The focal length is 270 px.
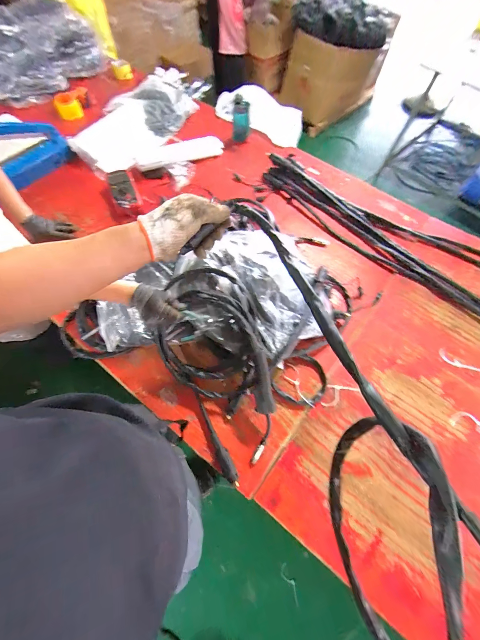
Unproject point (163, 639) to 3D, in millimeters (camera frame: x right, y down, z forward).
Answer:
(-311, 1305, 1091)

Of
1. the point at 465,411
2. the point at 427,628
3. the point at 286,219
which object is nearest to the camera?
the point at 427,628

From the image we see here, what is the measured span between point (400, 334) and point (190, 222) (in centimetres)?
75.2

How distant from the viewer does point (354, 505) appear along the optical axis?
2.014ft

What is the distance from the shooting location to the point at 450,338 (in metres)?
0.824

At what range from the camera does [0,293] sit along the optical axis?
0.344m

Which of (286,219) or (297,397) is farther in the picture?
(286,219)

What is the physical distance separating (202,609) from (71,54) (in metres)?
2.656

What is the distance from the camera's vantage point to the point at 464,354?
0.801 meters

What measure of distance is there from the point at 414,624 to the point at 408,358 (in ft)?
1.900

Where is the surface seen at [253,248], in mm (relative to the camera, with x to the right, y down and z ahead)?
(38, -208, 782)

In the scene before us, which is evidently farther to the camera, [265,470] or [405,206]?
[405,206]

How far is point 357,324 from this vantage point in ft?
2.759

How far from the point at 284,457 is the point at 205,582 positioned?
42.89 inches

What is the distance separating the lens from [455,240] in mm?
1031

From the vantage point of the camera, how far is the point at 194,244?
42.7cm

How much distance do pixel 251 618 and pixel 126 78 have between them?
8.374 ft

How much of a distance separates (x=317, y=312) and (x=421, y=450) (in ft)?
0.615

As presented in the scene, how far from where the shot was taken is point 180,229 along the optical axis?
383mm

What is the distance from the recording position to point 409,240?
983mm

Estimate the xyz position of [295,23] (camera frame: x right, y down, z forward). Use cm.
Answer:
(41.1, -219.5, 197.4)

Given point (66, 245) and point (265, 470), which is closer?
point (66, 245)

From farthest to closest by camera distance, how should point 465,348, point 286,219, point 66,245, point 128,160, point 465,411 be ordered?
point 128,160 > point 286,219 > point 465,348 > point 465,411 > point 66,245
